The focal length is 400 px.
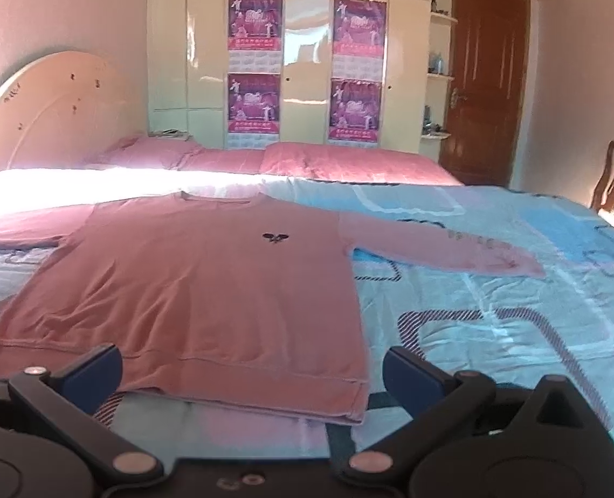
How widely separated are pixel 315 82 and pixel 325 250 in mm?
2542

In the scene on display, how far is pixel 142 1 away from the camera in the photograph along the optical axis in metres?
2.343

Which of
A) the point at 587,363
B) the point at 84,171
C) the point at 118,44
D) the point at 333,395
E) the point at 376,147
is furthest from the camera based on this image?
the point at 376,147

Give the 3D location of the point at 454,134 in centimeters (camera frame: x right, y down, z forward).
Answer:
(146.6, -111.3, 361.0)

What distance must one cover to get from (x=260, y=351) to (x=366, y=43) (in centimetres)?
291.3

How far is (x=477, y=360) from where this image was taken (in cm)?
45.0

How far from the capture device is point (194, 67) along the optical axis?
2.729 meters

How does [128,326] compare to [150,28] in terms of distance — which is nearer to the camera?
[128,326]

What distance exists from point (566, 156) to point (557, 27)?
1.250m

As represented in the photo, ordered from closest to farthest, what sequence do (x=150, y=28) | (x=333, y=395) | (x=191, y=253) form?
(x=333, y=395) → (x=191, y=253) → (x=150, y=28)

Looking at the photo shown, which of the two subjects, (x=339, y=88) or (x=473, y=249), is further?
(x=339, y=88)

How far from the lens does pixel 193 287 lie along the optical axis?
0.532 meters

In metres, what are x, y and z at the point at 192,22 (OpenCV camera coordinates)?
(-0.810, -1.710, 2.556)

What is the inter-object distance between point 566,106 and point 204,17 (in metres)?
3.178

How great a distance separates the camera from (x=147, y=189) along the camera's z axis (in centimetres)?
87.5

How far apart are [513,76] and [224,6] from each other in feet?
9.238

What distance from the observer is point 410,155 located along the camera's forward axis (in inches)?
95.15

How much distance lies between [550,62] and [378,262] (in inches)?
147.51

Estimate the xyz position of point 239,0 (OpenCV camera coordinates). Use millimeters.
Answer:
(-446, -1845, 2509)

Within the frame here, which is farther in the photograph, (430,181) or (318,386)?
(430,181)

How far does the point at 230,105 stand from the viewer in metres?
2.890

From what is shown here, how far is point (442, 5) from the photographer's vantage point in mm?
2977

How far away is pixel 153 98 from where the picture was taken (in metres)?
2.799
